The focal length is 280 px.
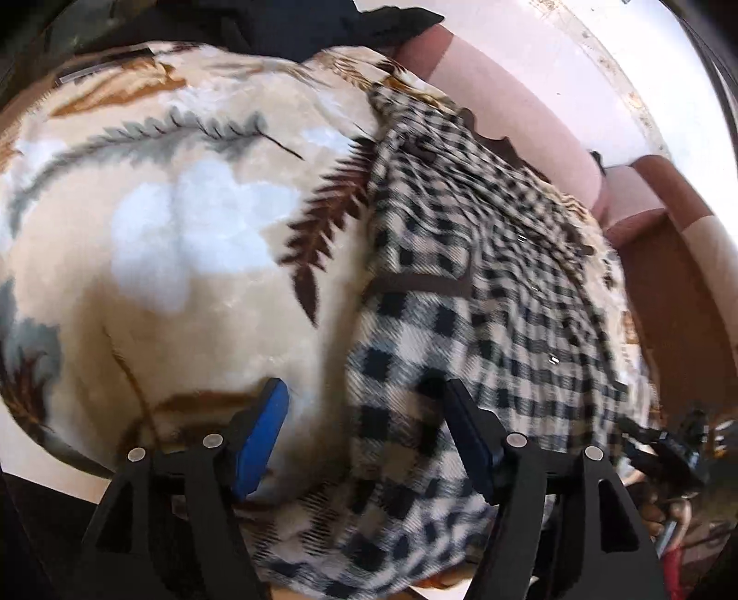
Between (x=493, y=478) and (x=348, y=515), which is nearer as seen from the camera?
(x=493, y=478)

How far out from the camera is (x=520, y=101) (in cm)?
50.2

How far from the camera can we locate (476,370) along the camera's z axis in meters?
0.16

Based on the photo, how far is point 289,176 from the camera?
0.17m

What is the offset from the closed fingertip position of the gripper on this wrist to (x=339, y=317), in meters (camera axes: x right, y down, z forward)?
(-0.014, -0.031, 0.013)

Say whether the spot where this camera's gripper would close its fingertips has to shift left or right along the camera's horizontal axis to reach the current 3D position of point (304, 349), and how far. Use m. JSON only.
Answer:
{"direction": "left", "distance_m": 0.028}

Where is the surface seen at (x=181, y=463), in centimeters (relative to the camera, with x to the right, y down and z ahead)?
(-5.3, 4.4, 6.0)

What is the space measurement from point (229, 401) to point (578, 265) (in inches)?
18.92

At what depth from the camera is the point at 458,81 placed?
48.0cm

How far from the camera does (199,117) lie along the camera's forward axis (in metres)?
0.15

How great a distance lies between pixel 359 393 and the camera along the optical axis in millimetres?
112

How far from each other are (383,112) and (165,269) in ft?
1.06

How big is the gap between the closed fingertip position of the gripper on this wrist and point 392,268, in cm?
5.8

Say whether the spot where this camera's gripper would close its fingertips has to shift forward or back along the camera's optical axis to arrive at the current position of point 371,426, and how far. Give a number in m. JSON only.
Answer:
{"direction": "back", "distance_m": 0.021}

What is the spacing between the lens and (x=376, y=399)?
0.11m

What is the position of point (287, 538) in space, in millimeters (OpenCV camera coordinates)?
(-33, 95, 86)

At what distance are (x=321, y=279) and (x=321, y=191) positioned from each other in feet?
0.24

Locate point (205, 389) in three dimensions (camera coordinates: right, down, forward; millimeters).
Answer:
(-67, 33, 100)

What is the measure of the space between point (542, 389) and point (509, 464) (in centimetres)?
16.8

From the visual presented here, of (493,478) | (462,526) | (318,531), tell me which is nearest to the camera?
(493,478)

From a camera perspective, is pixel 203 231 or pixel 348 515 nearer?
pixel 348 515

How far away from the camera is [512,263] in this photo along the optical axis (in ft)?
0.83

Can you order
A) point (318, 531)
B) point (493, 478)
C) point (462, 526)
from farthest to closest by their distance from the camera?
1. point (462, 526)
2. point (318, 531)
3. point (493, 478)

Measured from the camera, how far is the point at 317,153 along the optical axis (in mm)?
196

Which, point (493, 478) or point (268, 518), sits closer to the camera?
point (493, 478)

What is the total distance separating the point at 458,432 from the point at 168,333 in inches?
4.83

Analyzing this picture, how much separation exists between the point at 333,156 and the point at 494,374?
0.20m
